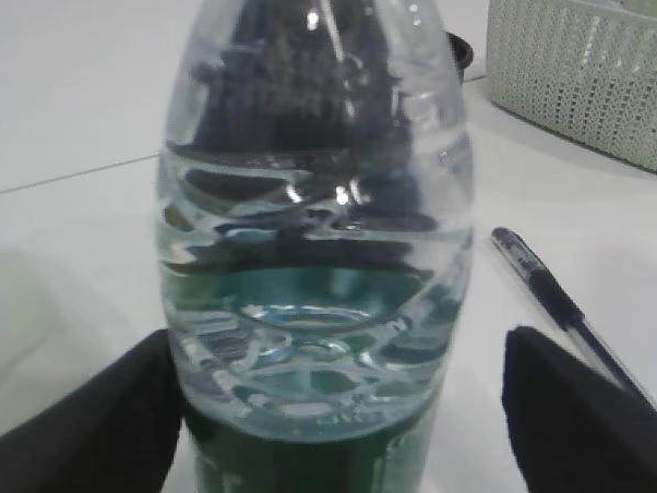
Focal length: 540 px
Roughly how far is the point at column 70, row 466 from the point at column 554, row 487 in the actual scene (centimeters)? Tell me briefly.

It comes to 7.9 cm.

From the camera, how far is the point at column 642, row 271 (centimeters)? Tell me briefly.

26.8 cm or so.

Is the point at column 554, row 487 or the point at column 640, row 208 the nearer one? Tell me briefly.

The nearer one is the point at column 554, row 487.

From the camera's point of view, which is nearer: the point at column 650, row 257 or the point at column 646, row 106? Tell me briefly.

The point at column 650, row 257 is the nearer one.

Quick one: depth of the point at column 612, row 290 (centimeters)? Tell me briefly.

Its depth is about 25.5 cm.

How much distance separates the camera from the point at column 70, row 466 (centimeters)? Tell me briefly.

It's roughly 7.4 cm from the lens.

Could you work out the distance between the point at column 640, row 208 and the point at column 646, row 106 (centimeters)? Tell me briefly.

My estimate is 6.6 cm.

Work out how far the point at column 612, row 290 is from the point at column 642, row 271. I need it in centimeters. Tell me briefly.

Straight line: 2.7 cm.

